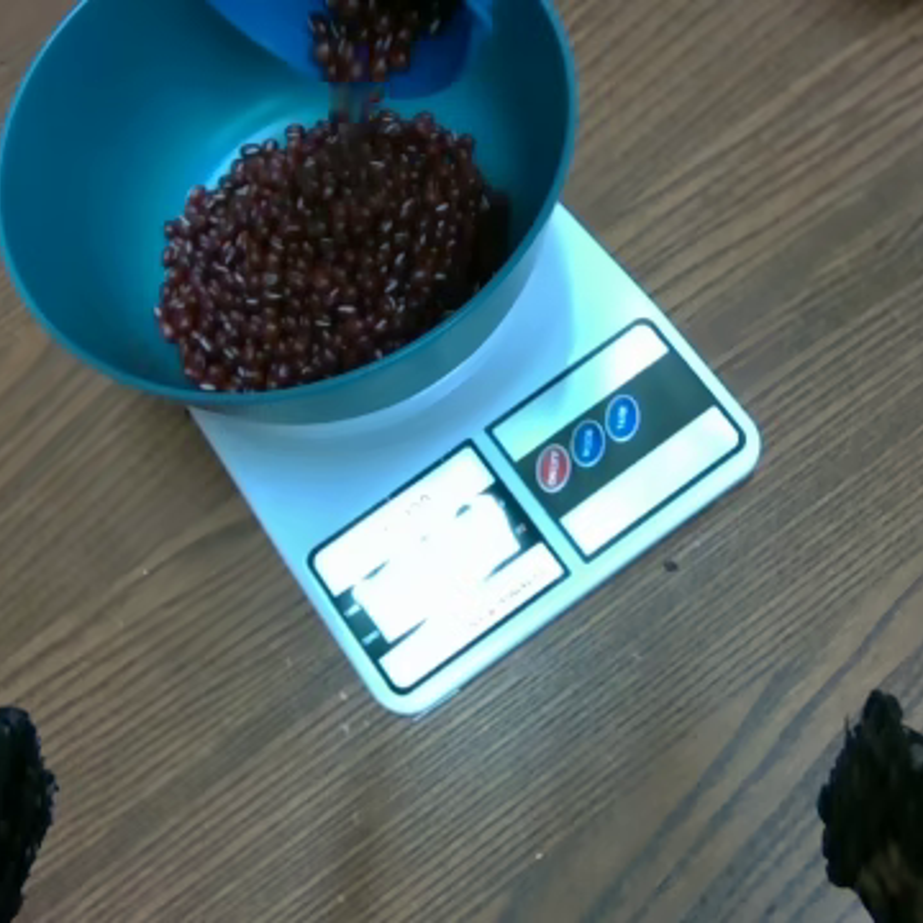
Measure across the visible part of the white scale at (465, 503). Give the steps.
Real size ≈ 15.1 cm
Edge pixels: (294, 572), (667, 323)
Apparent size = √((667 - 294)² + (572 - 323)²) = 448 px
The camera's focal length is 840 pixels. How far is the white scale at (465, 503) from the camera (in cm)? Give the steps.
Distance = focal length · real size / apparent size = 840 · 15.1 / 448 = 28.3 cm
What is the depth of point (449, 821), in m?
0.261
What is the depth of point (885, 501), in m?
0.274
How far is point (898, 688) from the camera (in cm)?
25.6
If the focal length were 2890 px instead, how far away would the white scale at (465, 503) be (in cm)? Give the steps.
Distance = focal length · real size / apparent size = 2890 · 15.1 / 448 = 97.4 cm
